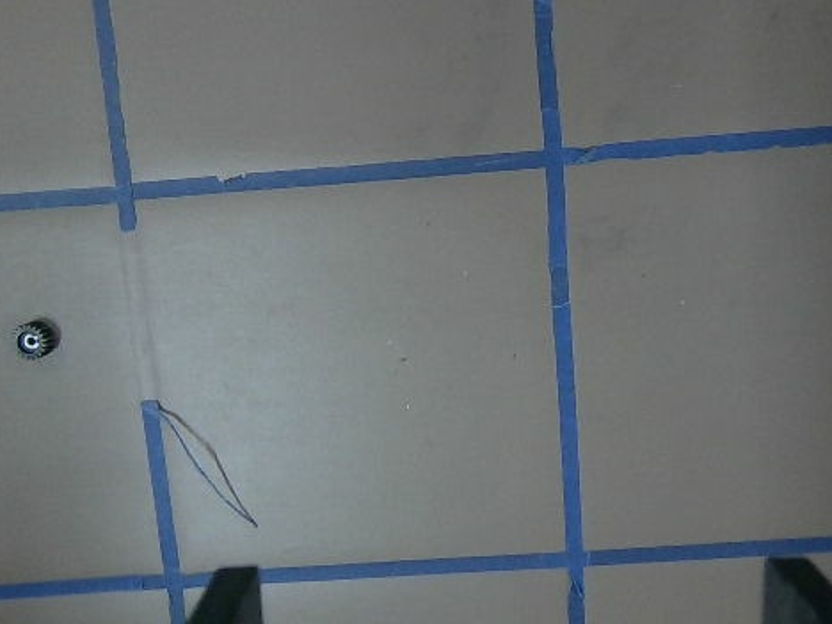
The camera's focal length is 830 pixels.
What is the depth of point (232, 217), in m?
0.48
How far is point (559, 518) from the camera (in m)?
0.50
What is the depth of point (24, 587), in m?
0.52
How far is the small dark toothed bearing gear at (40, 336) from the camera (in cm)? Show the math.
True size ≈ 2.5 cm
Endpoints: (18, 348), (57, 328)
Size in the image = √((57 − 18)² + (348 − 328)²) = 44 px
Distance from the camera = focal length × true size ÷ size in the image = 830 × 2.5 ÷ 44 = 47.2 cm
